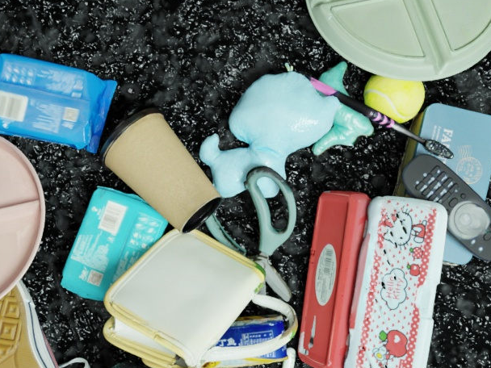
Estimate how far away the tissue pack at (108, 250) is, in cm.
85.4
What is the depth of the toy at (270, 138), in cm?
85.1
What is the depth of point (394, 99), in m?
0.805
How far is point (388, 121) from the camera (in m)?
0.811
